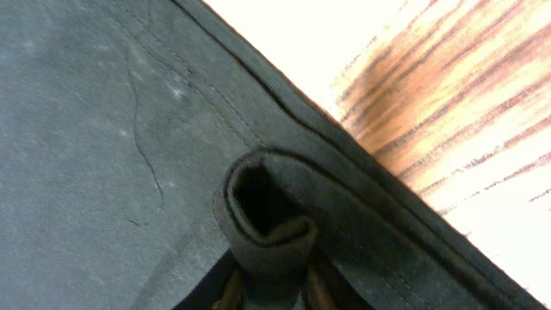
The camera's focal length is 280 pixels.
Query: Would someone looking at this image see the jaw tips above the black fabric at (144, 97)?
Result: No.
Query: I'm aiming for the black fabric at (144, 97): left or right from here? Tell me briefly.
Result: Confirmed: left.
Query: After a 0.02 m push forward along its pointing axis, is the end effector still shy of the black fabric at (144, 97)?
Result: yes
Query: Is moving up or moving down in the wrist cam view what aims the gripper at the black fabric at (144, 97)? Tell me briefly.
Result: Go up.
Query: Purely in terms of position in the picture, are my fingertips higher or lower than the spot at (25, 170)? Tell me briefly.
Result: The fingertips are lower in the picture.
